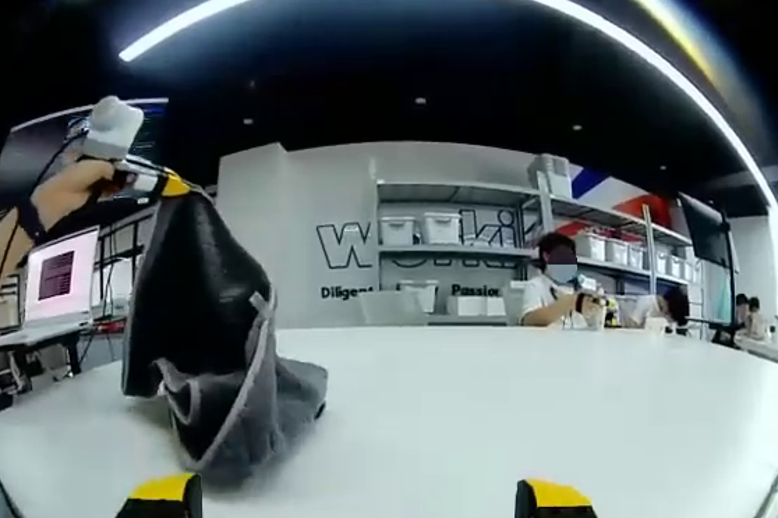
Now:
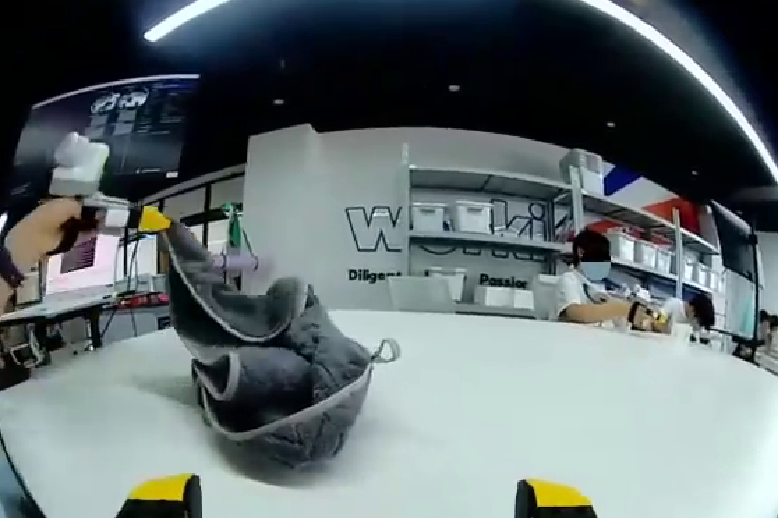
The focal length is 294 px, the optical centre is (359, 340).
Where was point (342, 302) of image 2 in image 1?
[315, 321]
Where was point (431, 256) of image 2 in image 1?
[402, 270]
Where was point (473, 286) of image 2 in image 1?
[445, 297]
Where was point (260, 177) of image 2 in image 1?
[231, 198]
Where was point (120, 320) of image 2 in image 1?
[98, 346]
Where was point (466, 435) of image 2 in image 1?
[432, 441]
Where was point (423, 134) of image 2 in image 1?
[390, 149]
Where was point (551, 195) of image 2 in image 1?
[519, 202]
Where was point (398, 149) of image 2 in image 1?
[365, 165]
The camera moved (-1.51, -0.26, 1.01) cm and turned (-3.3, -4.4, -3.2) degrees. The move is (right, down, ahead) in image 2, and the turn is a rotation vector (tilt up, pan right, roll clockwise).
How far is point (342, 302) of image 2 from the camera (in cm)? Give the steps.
In image 1: (315, 321)
Lens distortion: small
Corrected for the turn = (315, 321) rotated by (3.3, 4.4, 3.2) degrees = (339, 302)
Parallax in x = 339 - 342 = -3 px, too small to triangulate
Depth by eye: about 291.4 cm
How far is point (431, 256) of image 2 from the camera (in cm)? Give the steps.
In image 1: (402, 270)
Lens distortion: small
Corrected for the turn = (402, 270) rotated by (3.3, 4.4, 3.2) degrees = (431, 254)
Parallax in y = 254 - 256 = -2 px, too small to triangulate
Depth by eye: about 266.9 cm
